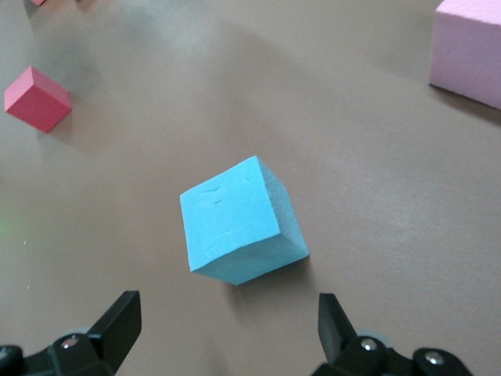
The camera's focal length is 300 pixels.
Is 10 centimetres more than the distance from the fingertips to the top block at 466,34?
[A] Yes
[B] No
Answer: B
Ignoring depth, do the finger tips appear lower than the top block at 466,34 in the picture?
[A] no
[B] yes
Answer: B
